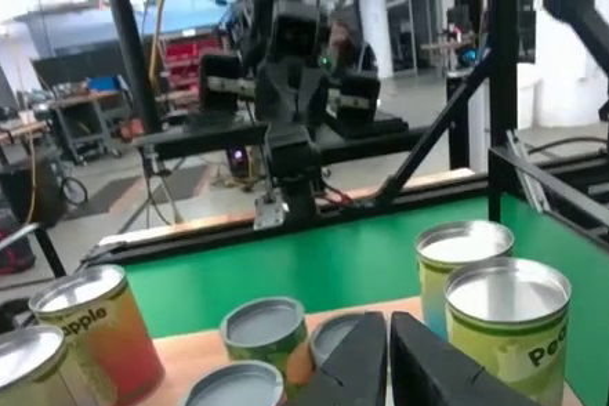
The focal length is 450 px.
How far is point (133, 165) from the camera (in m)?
5.206
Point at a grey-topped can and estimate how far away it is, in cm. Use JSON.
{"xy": [264, 333], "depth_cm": 33.3}
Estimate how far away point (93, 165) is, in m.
5.153
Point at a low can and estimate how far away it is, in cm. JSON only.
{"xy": [463, 242], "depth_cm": 31.7}
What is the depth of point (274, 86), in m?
0.431
